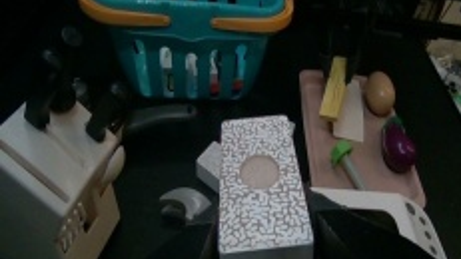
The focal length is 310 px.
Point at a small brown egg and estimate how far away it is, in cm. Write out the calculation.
Pixel: (380, 92)
Edges: (364, 94), (394, 94)
Apparent span = 394 − 364 = 30 px
Real span ≈ 4.5 cm
Distance = focal length × real span ÷ apparent span = 310 × 4.5 ÷ 30 = 46.5 cm
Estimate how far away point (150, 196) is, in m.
0.373
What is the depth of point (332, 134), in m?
0.467
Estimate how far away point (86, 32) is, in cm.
54.4
